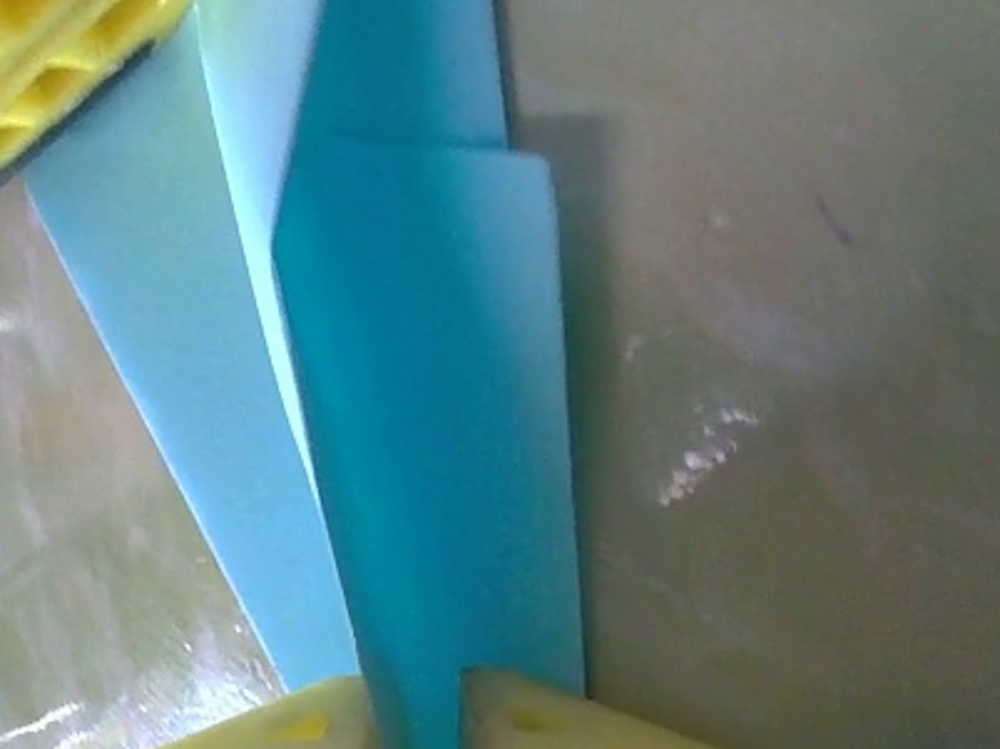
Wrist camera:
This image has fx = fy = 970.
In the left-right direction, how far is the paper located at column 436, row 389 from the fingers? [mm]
Right: 1 mm.
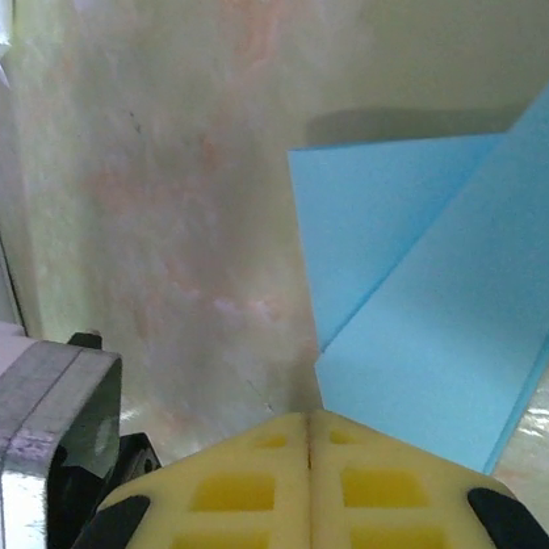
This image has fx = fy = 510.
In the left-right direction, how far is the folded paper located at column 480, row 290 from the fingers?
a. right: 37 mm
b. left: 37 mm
a
